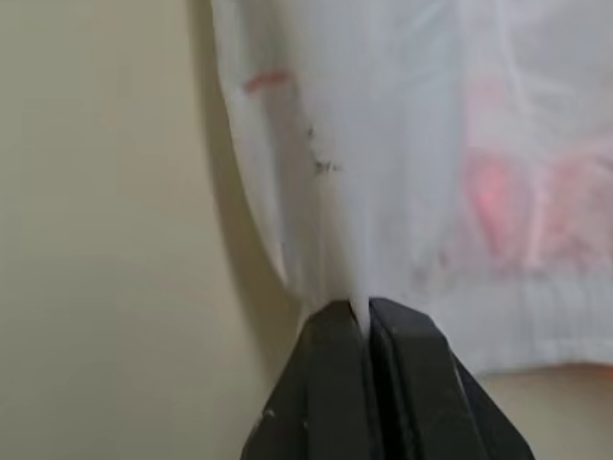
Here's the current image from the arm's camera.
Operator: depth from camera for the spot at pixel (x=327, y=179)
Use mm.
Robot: 96 millimetres
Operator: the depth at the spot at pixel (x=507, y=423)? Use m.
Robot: 0.067 metres
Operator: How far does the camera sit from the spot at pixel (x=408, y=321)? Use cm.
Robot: 8.0 centimetres
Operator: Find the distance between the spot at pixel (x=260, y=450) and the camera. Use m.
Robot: 0.064 metres
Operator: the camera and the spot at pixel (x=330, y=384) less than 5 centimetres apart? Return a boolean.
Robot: false
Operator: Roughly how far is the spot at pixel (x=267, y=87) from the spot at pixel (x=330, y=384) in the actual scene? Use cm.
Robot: 6.2 centimetres
